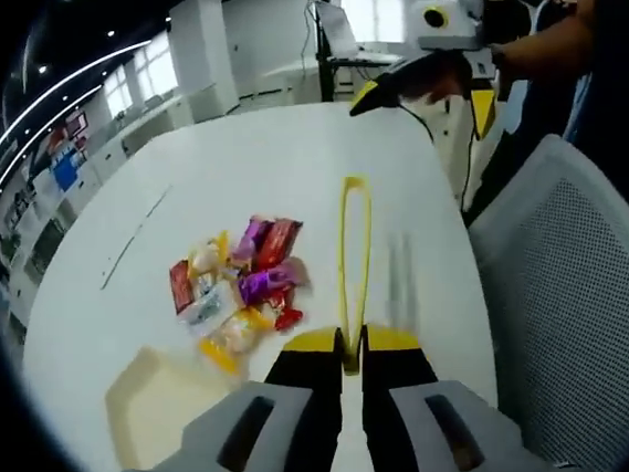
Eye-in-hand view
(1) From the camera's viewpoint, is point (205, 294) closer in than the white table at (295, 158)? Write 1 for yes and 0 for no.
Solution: 1
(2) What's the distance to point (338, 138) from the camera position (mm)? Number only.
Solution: 483
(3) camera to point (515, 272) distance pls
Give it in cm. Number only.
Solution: 17
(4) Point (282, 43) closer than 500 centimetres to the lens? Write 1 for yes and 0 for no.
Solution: 1
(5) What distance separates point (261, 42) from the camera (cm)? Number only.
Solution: 324
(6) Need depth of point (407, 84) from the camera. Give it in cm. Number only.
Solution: 21
